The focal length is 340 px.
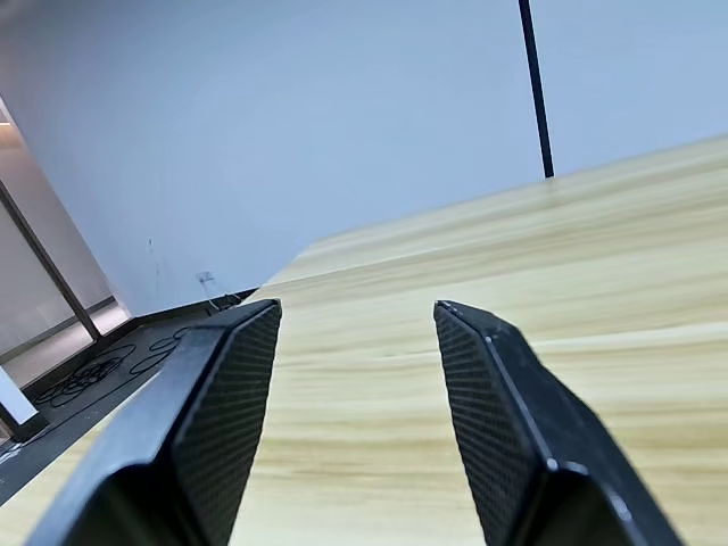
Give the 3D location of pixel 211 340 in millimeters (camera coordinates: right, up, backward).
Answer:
(-32, -10, -70)

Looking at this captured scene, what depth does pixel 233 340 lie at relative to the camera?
71mm

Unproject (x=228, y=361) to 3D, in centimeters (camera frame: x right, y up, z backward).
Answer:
(-2.7, -1.3, -6.7)

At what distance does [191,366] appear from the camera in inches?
2.51

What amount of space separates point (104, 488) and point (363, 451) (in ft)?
0.625

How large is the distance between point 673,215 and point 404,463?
0.421 meters

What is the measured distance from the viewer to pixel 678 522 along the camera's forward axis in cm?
13.8

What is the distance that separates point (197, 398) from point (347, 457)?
18.2 cm

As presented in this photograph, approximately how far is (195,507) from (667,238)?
451 millimetres

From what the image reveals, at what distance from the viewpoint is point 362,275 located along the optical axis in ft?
1.820

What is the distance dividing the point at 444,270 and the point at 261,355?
1.293 feet

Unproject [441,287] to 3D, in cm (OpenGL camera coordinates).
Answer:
(8.8, 0.6, -40.7)

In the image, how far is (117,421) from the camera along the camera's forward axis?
0.057m

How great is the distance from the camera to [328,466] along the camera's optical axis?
0.713 ft

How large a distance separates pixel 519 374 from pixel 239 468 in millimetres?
60

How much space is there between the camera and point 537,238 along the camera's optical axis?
1.500 ft

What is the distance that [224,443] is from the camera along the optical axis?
67 millimetres

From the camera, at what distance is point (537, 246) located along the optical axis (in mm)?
431
